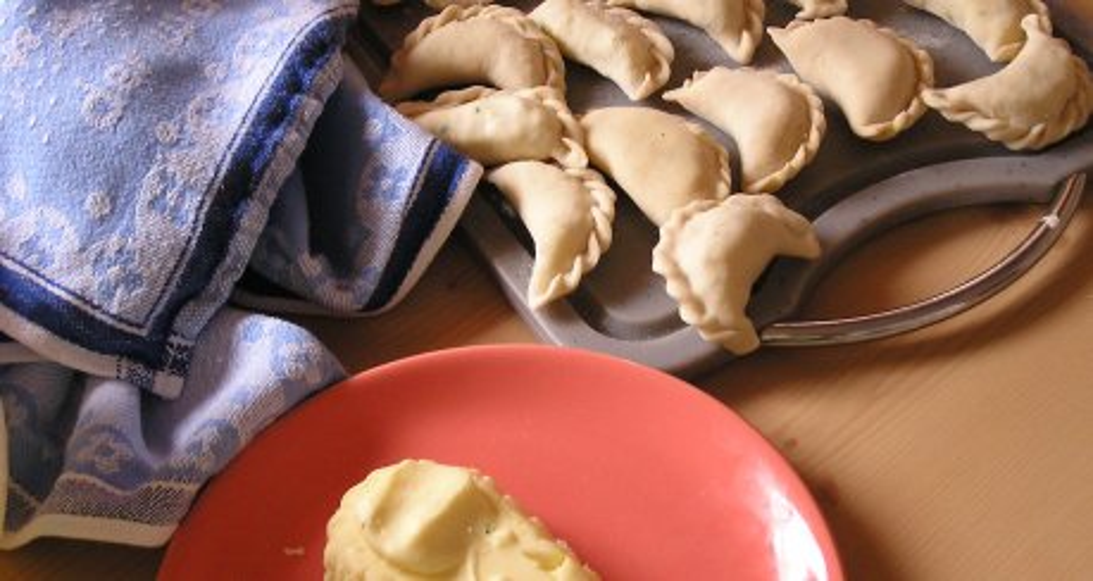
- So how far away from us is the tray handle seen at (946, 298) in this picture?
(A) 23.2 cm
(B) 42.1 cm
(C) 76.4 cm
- (C) 76.4 cm
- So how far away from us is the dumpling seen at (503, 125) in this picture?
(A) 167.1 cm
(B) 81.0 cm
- (B) 81.0 cm
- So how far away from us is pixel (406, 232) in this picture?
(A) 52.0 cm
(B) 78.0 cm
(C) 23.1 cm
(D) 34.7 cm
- (B) 78.0 cm
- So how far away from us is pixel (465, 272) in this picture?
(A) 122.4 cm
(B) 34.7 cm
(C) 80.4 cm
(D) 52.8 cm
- (C) 80.4 cm
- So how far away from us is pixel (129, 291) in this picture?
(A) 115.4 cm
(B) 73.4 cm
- (B) 73.4 cm
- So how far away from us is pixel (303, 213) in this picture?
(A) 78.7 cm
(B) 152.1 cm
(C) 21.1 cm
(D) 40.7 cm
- (A) 78.7 cm
